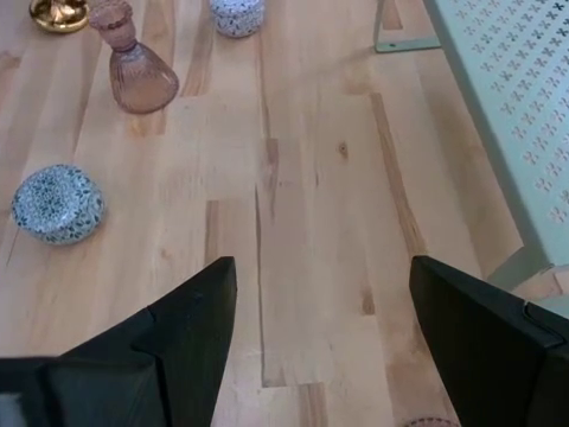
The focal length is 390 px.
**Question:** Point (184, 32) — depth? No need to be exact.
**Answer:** approximately 46 centimeters

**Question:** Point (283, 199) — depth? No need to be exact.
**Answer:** approximately 34 centimeters

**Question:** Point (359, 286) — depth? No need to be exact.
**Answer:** approximately 30 centimeters

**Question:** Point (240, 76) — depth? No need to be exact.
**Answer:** approximately 42 centimeters

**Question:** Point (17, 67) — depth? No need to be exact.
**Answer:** approximately 44 centimeters

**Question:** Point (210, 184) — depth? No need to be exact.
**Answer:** approximately 35 centimeters

